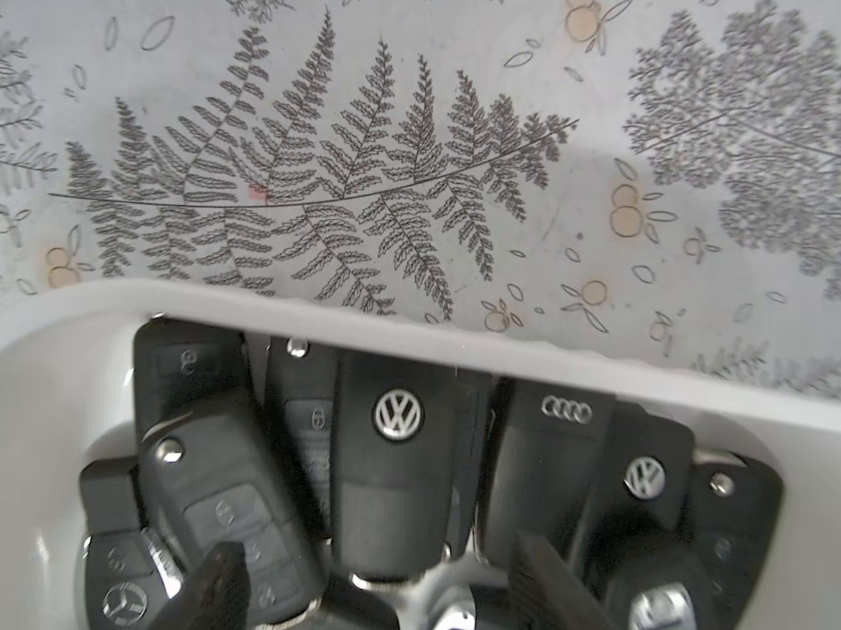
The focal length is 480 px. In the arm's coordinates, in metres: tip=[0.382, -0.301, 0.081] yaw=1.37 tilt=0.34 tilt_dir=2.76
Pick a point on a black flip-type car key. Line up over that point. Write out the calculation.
Black flip-type car key: at (733, 486)
Where the gripper would land: (362, 465)
Error right in the picture ≈ 0.118 m
Error up in the picture ≈ -0.017 m
Picture right, in the arm's axes = (cos(yaw), sin(yaw)) = (cos(1.37), sin(1.37)) = (0.199, 0.980)
Picture up, in the arm's axes = (-sin(yaw), cos(yaw)) = (-0.980, 0.199)
Move = error right · picture right + error up · picture up = 0.118 · (0.199, 0.980) + (-0.017) · (-0.980, 0.199) = (0.040, 0.112) m
Target = tip + move = (0.382, -0.301) + (0.040, 0.112) = (0.422, -0.189) m
Length of the move = √(0.040² + 0.112²) = 0.119 m
Already lined up (within 0.02 m)? 0.119 ≥ 0.02, so no
